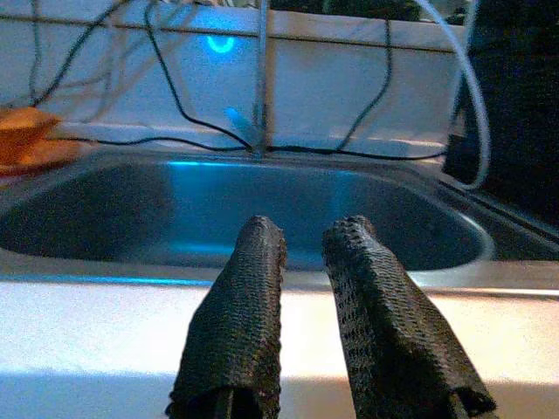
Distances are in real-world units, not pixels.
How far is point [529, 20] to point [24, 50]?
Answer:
Approximately 70.7 centimeters
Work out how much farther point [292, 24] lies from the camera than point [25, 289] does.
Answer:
Approximately 37.3 centimeters
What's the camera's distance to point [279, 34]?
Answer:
Approximately 56.2 centimeters
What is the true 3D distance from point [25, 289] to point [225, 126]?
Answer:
Approximately 46.9 centimeters
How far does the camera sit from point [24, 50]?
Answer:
Approximately 55.4 centimeters
